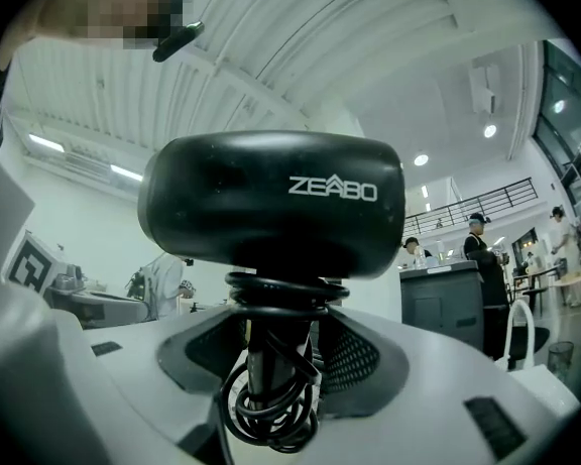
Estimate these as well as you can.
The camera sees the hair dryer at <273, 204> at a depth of 6 cm.
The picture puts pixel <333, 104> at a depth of 108 cm.
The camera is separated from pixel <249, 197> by 6 cm.
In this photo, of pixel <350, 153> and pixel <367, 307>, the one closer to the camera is pixel <350, 153>.
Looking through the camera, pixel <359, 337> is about 7 cm away.
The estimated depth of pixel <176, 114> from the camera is 124 cm.
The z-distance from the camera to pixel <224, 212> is 7 cm.
